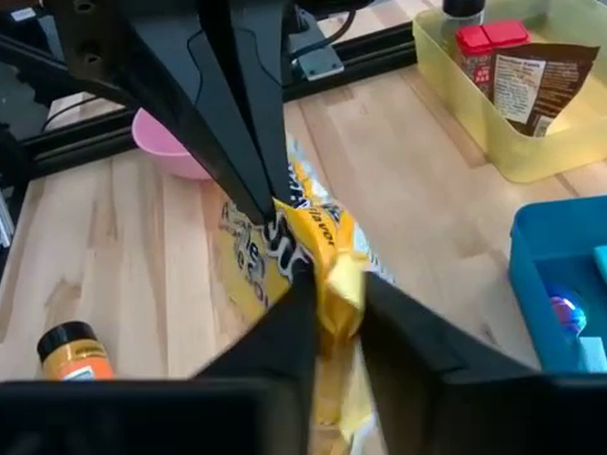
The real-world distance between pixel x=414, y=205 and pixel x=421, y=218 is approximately 17 millimeters.
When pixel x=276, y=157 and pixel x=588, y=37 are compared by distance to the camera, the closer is pixel x=276, y=157.
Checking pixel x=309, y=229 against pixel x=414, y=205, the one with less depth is pixel x=309, y=229.
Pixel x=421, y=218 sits 397 millimeters from the camera.
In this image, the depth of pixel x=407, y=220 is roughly 398 millimeters.
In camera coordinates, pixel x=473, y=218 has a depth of 387 millimeters.
